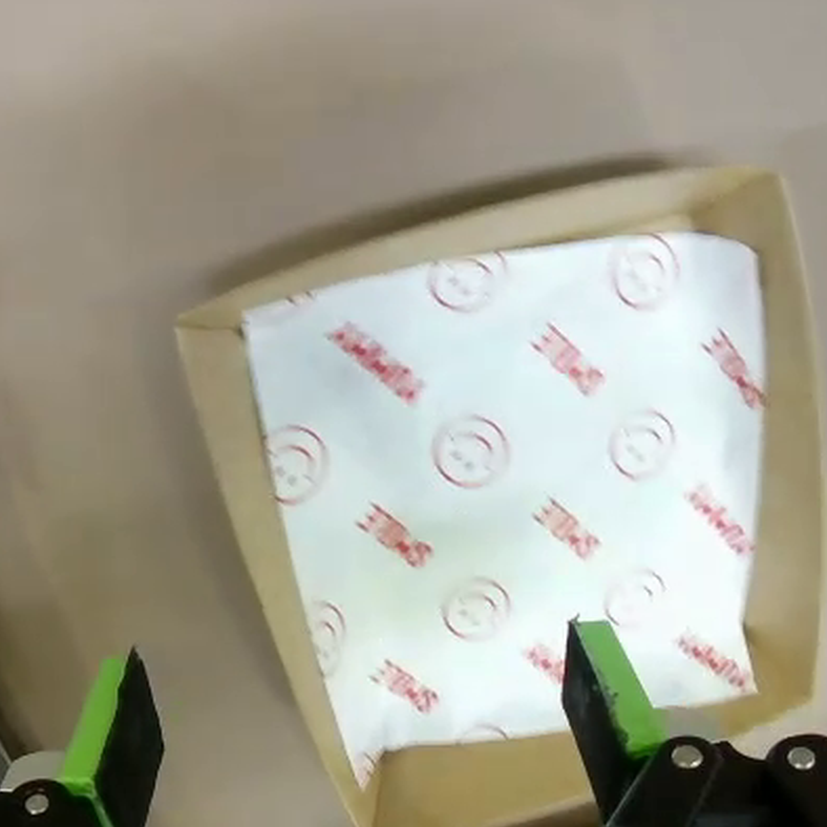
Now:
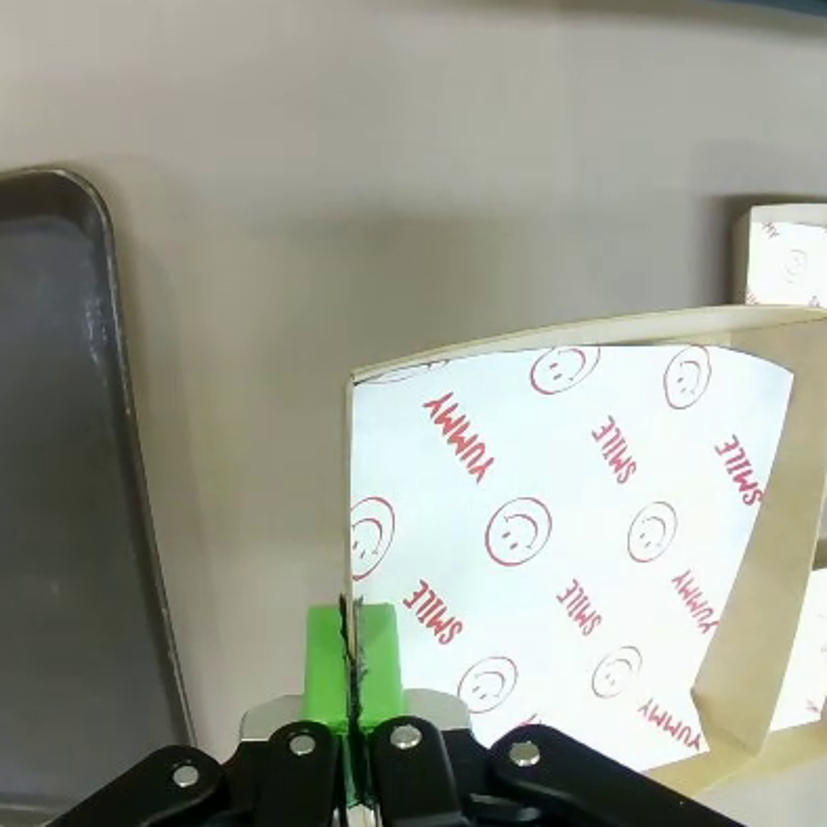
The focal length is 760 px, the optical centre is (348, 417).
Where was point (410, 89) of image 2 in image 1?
out of view
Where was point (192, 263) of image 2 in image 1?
[1, 388]
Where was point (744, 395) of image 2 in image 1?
moved
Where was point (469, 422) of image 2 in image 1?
moved
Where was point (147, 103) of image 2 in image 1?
out of view
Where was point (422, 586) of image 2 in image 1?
moved
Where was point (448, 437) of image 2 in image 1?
moved
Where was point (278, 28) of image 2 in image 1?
out of view
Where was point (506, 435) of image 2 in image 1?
moved
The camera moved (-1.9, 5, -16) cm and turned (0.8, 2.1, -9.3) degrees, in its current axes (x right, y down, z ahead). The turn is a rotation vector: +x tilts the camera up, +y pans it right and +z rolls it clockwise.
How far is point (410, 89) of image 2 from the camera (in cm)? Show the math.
Same point in image 1: out of view, so can't triangulate
Depth by eye ~ 31.3 cm
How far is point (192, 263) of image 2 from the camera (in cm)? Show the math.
Same point in image 1: (1, 388)
Lens distortion: too large to triangulate
Depth by eye ~ 33.1 cm
